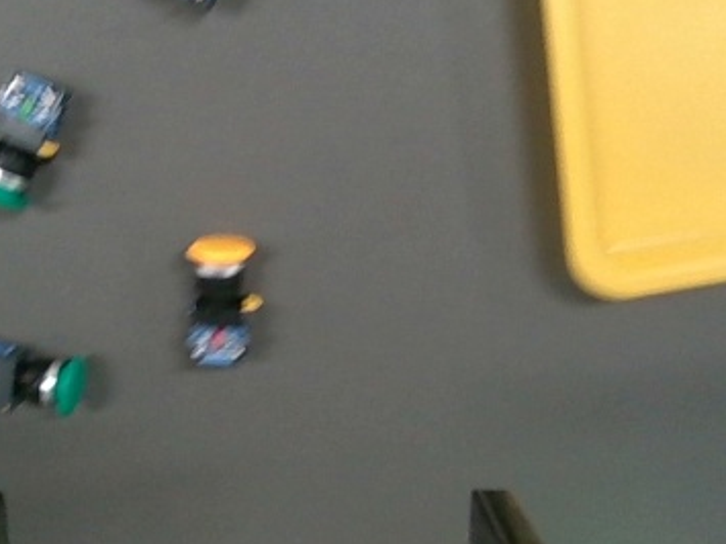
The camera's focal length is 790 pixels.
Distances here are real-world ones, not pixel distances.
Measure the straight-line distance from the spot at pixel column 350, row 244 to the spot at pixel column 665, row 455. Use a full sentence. Between the spot at pixel column 350, row 244 and the spot at pixel column 665, row 455, the distance is 10.6 inches.
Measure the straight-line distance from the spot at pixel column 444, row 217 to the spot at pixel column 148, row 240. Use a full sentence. Between the spot at pixel column 444, row 217 and the spot at pixel column 148, row 240, the distance is 7.5 inches.
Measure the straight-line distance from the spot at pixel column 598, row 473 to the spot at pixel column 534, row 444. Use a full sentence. Between the spot at pixel column 598, row 473 and the spot at pixel column 534, row 444, the distance is 2.0 inches.
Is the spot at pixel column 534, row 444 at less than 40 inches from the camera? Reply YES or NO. YES
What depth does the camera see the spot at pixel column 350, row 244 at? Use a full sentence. The camera is separated from the spot at pixel column 350, row 244 by 20.3 inches.
